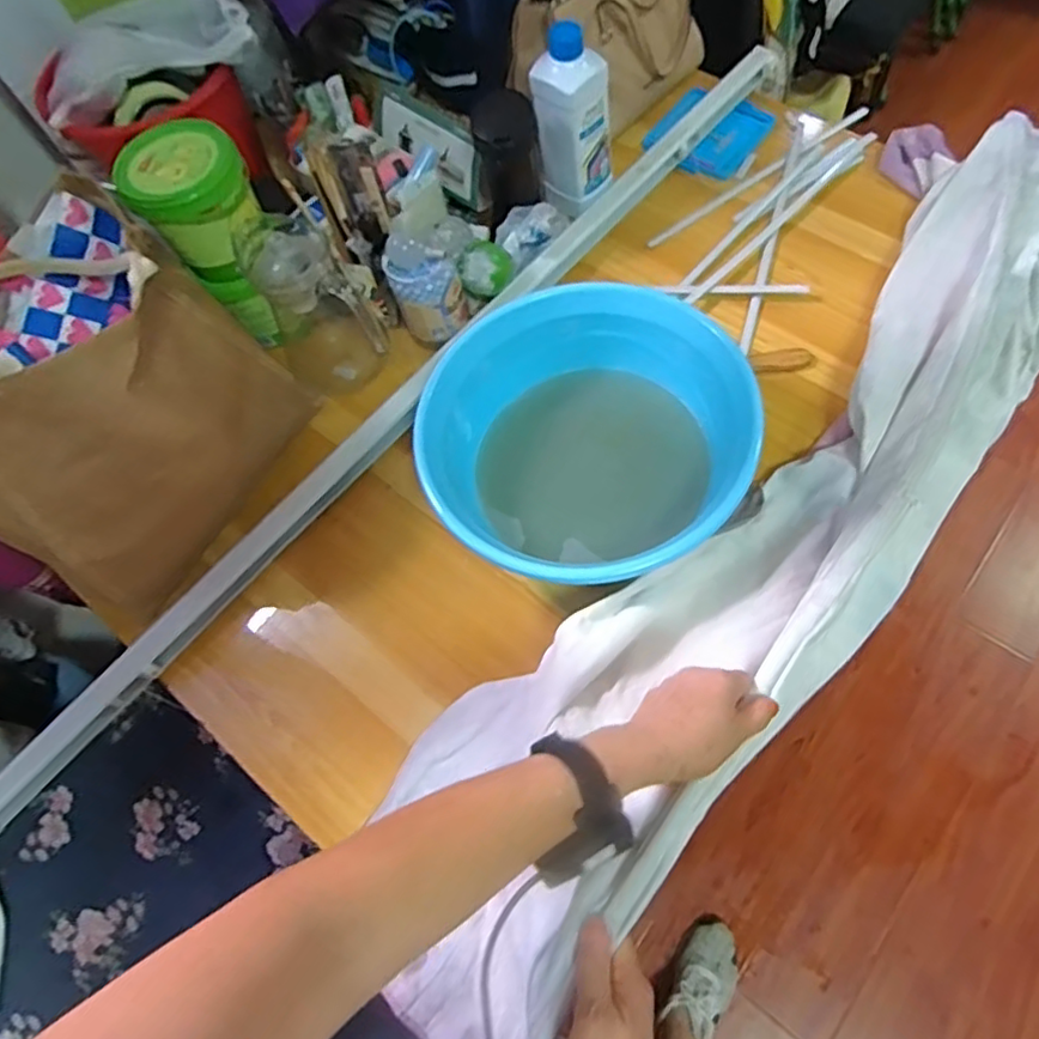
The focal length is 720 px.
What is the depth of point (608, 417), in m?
0.73
